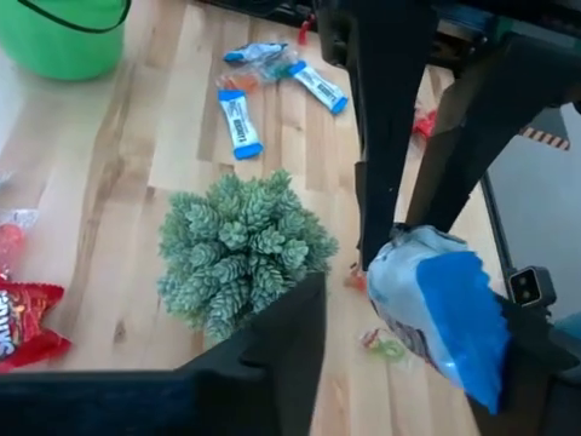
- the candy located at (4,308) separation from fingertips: 0.343 m
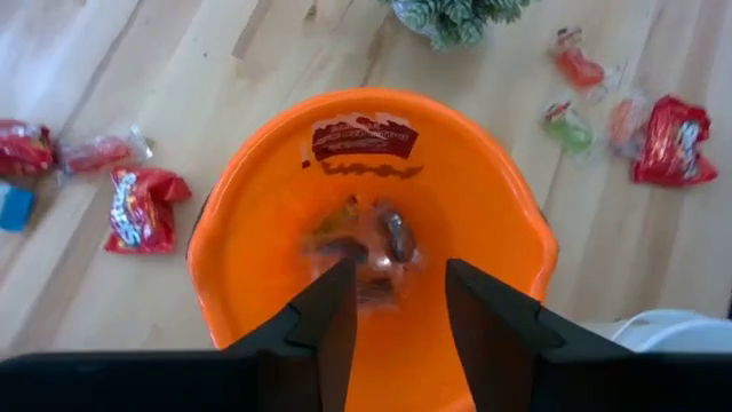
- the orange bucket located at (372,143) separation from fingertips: 0.129 m
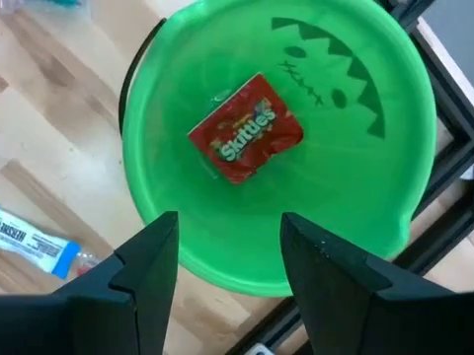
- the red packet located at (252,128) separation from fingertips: 0.185 m
